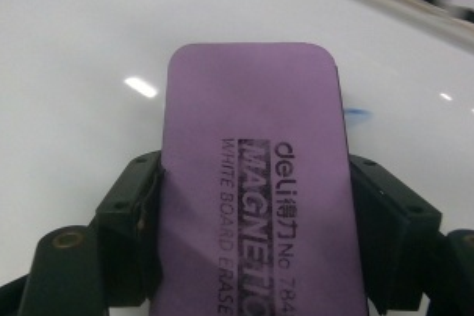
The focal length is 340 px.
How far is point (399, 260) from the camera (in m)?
0.067
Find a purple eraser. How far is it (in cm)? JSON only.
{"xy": [262, 290], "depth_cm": 7.2}
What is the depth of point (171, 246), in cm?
7.6
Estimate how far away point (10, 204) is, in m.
0.117
